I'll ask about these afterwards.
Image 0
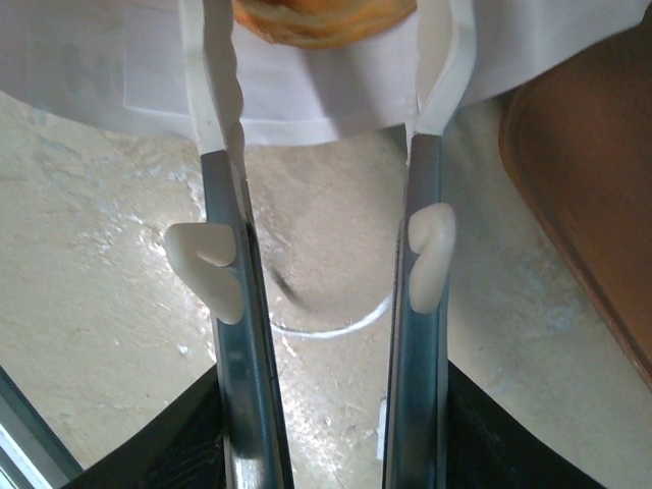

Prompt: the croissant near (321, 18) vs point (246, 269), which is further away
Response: croissant near (321, 18)

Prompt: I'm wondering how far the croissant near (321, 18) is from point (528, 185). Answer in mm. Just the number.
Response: 116

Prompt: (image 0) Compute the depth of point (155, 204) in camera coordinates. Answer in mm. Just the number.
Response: 199

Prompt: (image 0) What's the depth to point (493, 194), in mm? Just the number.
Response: 186

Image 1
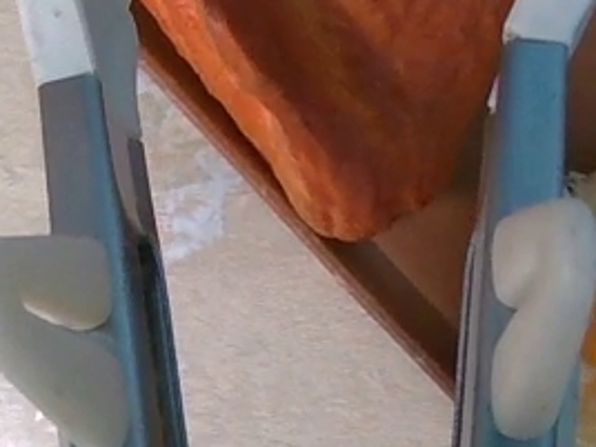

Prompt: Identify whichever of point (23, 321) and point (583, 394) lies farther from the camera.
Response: point (583, 394)

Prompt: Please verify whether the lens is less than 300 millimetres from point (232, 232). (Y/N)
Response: Y.

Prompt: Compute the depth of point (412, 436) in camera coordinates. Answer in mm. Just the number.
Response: 184

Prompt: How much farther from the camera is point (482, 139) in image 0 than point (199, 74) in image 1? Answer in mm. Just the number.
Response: 27

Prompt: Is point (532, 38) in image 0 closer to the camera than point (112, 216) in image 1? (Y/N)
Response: N.

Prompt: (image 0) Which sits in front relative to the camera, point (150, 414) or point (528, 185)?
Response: point (528, 185)

